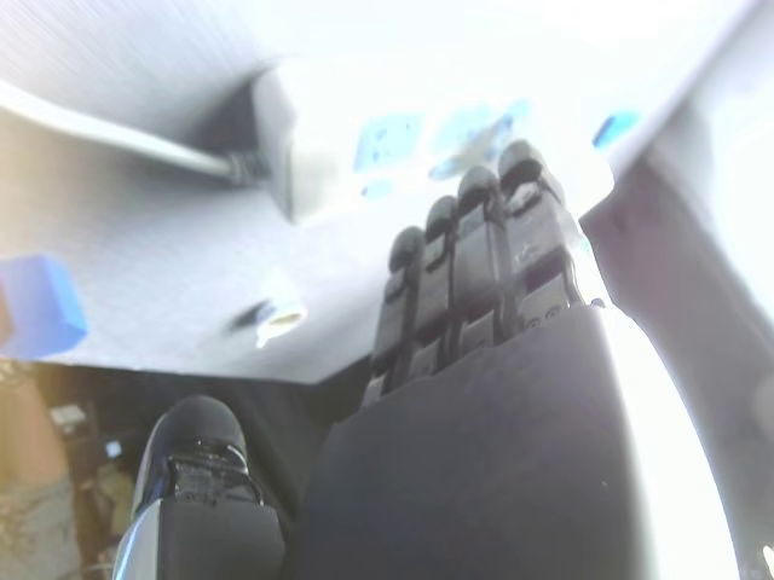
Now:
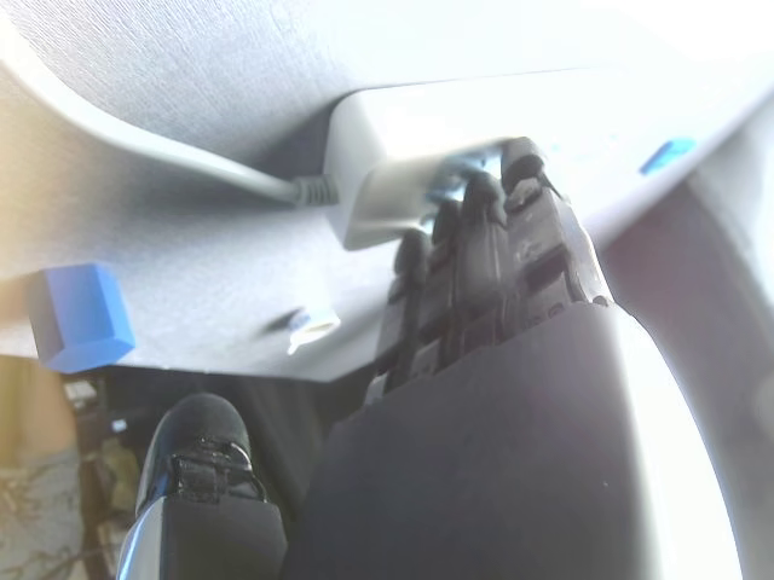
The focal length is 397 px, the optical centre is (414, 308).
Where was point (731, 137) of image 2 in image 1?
[678, 108]
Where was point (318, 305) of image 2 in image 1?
[285, 297]
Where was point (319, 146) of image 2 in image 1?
[246, 127]
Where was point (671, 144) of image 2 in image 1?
[614, 119]
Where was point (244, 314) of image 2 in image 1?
[208, 309]
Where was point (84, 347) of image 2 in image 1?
[36, 331]
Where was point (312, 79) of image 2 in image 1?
[224, 59]
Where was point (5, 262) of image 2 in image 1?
out of view
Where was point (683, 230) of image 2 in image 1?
[647, 206]
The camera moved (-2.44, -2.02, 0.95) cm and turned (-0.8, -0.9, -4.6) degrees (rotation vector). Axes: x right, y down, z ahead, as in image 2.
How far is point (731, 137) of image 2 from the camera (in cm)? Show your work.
In image 1: (678, 108)
Lens distortion: small
With the camera's turn undone = (678, 108) rotated by (0.8, 0.9, 4.6) degrees = (705, 121)
Shift in x = 705 - 731 = -26 px
Pixels from centre = 705 - 414 = 291 px
Depth = (focal length * move right - pixels from centre * move ahead) / shift = (397 * (-2.44) - 291 * 0.95) / (-26) = (-968.68 - 276.45) / (-26) = -1245.13 / (-26) = 47.9 cm
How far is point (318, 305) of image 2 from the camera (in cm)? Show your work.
In image 1: (285, 297)
Lens distortion: small
With the camera's turn undone = (285, 297) rotated by (0.8, 0.9, 4.6) degrees = (293, 282)
Shift in x = 293 - 318 = -25 px
Pixels from centre = 293 - 414 = -121 px
Depth = (focal length * move right - pixels from centre * move ahead) / shift = (397 * (-2.44) - (-121) * 0.95) / (-25) = (-968.68 - (-114.95)) / (-25) = -853.73 / (-25) = 34.1 cm
